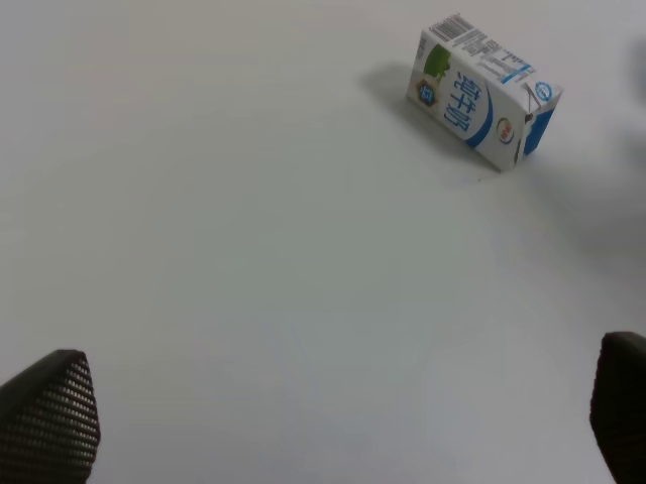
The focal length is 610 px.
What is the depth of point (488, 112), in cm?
43.8
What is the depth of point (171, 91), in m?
0.479
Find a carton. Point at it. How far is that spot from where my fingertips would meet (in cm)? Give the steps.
Where the fingertips would meet: pixel (344, 386), depth ≈ 12.0 cm
Carton: pixel (481, 93), depth ≈ 43.3 cm
Forward = object depth - fingertip depth = 43.3 - 12.0 = 31.3 cm
Right of the fingertips ≈ 10.5 cm
Down from the fingertips ≈ -13.3 cm
Distance = √(forward² + right² + down²) = √(31.3² + 10.5² + (-13.3)²) = 35.6 cm
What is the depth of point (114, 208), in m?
0.416
